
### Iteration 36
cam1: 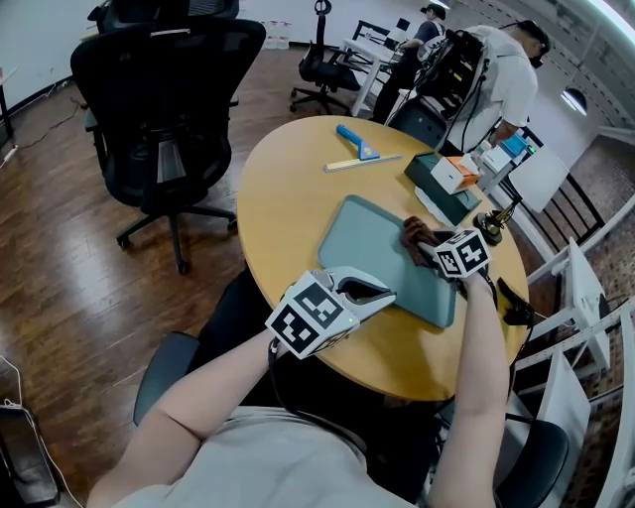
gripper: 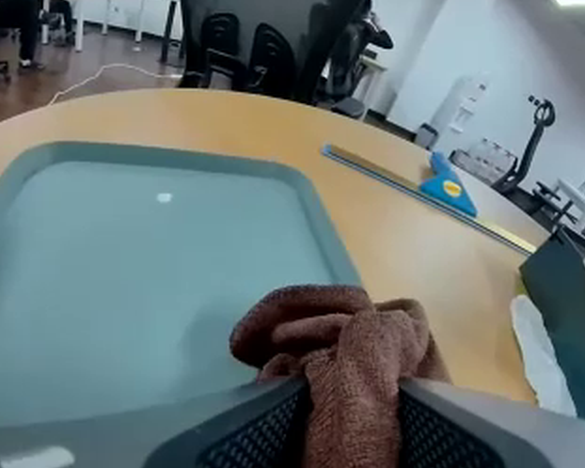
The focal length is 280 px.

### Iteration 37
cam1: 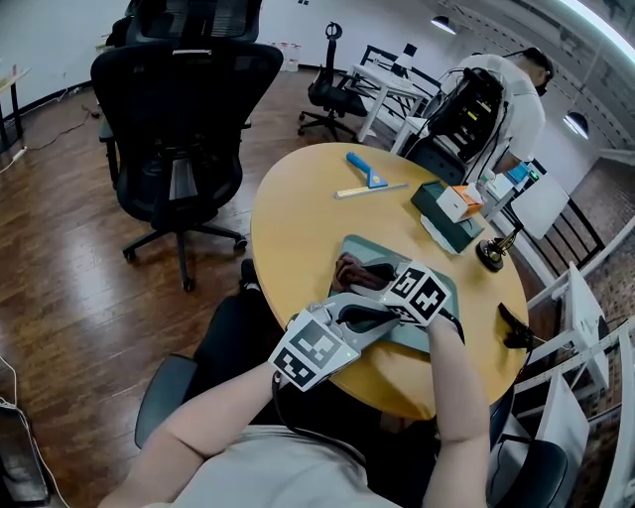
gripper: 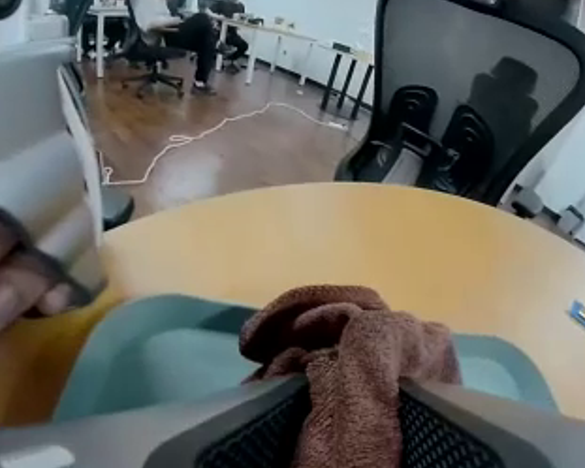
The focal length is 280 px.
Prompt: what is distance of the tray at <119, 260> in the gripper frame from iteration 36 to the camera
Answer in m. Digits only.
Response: 0.161

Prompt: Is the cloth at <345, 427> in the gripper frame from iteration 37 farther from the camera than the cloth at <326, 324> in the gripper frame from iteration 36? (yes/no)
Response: no

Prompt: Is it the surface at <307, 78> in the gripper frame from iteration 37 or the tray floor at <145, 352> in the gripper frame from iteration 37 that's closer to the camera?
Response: tray floor at <145, 352> in the gripper frame from iteration 37

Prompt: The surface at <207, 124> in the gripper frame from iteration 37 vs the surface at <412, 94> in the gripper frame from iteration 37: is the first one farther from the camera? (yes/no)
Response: yes

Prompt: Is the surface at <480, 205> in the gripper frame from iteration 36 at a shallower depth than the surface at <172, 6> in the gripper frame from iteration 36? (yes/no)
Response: yes

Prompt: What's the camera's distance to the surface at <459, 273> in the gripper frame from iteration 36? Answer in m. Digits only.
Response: 0.241

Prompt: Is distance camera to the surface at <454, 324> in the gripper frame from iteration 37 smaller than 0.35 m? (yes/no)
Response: yes

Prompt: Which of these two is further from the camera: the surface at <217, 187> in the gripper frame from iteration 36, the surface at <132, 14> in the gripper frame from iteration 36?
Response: surface at <132, 14> in the gripper frame from iteration 36

